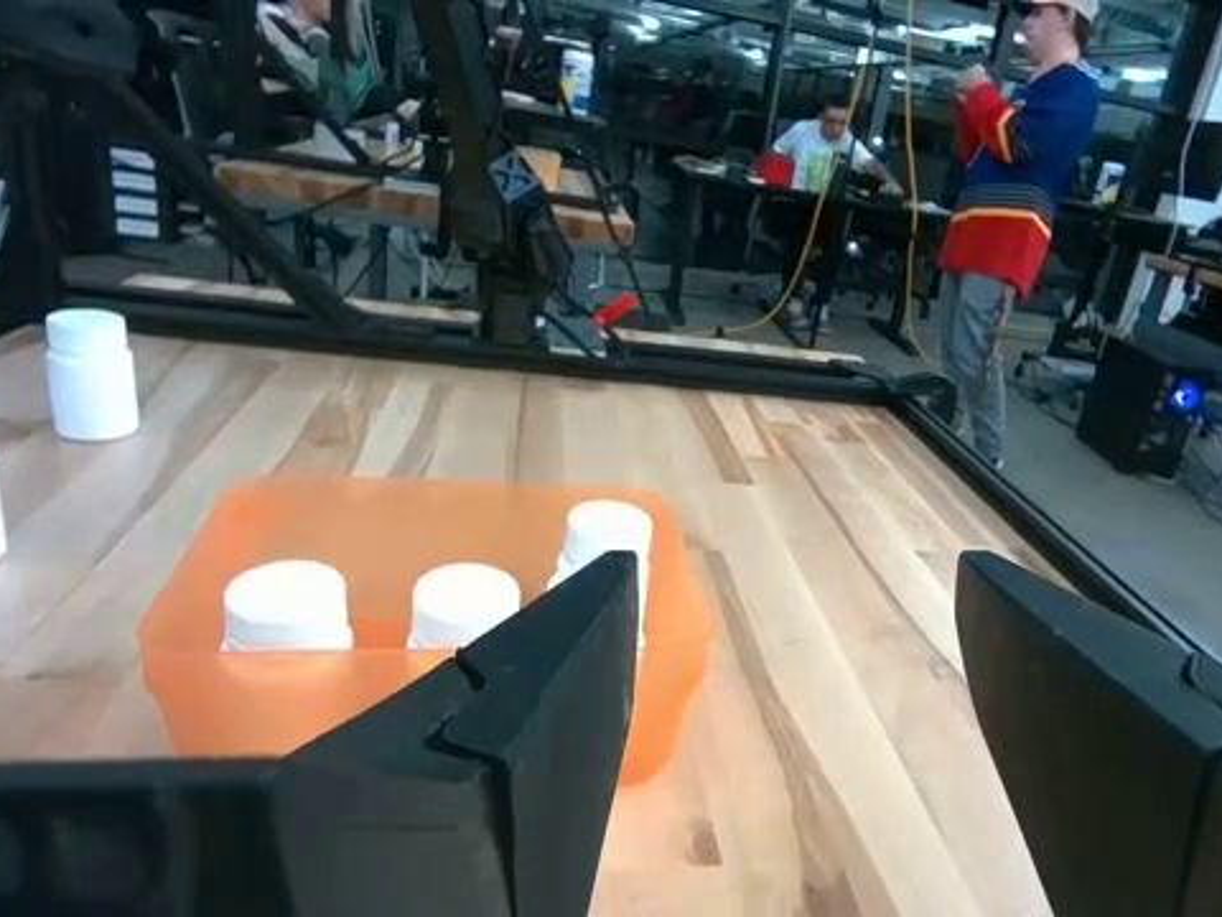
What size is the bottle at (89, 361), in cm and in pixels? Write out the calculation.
Real size ≈ 7.8 cm
Edges: (83, 308), (98, 442)
Apparent size = √((98 - 83)² + (442 - 308)²) = 135 px
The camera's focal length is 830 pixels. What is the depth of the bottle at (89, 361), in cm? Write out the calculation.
Distance from the camera = focal length · real size / apparent size = 830 · 7.8 / 135 = 48.0 cm
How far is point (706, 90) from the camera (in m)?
3.76
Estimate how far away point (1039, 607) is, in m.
0.09
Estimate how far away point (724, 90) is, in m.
3.77
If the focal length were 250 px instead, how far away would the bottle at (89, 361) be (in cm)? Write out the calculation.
Distance from the camera = focal length · real size / apparent size = 250 · 7.8 / 135 = 14.4 cm
